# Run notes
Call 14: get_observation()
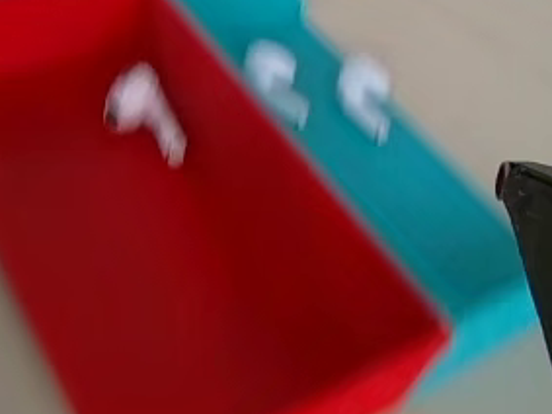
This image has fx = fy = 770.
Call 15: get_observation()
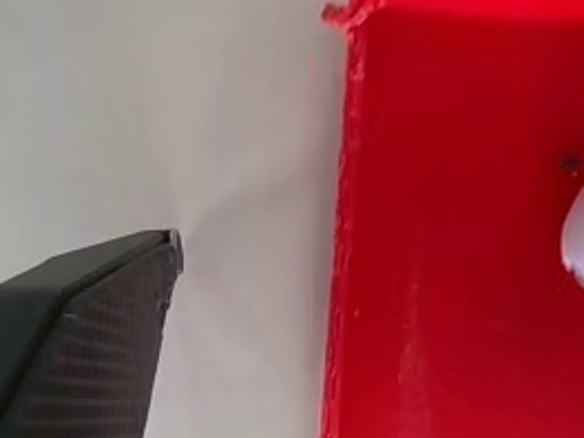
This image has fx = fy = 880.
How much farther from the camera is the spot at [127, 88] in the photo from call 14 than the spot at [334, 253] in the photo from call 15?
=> 15.3 centimeters
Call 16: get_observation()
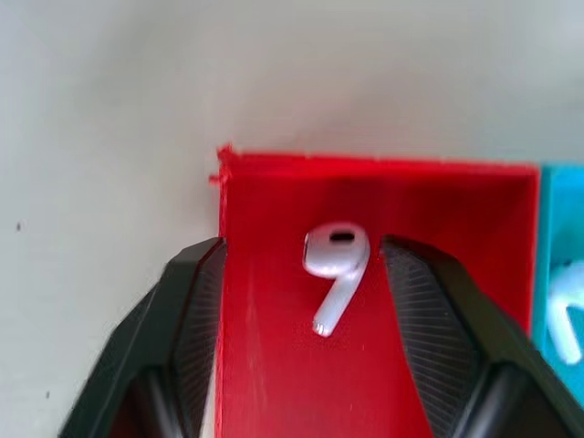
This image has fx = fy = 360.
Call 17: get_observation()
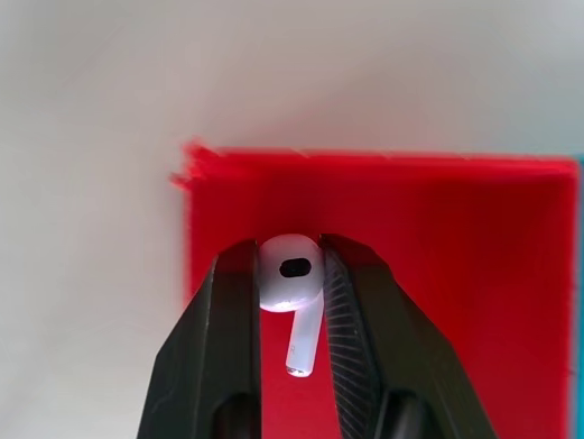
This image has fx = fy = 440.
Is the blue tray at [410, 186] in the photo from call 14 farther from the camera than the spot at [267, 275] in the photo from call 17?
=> Yes
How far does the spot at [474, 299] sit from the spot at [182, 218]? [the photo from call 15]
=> 3.7 centimeters
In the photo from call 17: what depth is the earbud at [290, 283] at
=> 9.7 centimeters
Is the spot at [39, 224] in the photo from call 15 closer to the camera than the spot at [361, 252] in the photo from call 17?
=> No
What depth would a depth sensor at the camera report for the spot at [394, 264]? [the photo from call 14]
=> 19.6 centimeters
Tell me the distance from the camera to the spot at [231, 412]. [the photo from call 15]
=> 10.9 centimeters
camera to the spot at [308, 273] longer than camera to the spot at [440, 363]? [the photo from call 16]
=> Yes
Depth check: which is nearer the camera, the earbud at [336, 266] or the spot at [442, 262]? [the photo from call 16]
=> The spot at [442, 262]
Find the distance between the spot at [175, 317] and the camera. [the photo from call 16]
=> 6.4 centimeters
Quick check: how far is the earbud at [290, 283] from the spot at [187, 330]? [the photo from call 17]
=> 3.3 centimeters
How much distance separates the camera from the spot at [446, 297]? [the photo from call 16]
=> 6.6 centimeters
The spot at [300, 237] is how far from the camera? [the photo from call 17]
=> 10.3 centimeters
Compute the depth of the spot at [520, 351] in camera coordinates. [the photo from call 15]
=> 10.3 centimeters
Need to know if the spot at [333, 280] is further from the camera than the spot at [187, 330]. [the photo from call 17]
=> Yes
